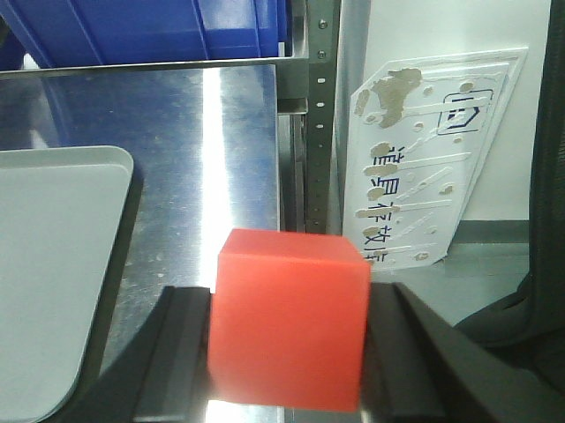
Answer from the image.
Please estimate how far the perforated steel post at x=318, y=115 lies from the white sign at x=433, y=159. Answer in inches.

It's about 11.8 in.

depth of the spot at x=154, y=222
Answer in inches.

About 14.5 in from the camera.

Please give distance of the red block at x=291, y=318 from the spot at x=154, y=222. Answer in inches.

Estimated: 11.7 in.

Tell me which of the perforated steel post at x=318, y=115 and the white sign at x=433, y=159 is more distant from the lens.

The white sign, I'd say.

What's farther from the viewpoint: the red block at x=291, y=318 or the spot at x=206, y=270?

I think the spot at x=206, y=270.

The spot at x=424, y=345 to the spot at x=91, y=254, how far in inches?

Around 12.3 in, point to point.

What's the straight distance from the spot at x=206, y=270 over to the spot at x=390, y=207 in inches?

29.5 in

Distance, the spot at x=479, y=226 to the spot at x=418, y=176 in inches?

13.1 in or so.

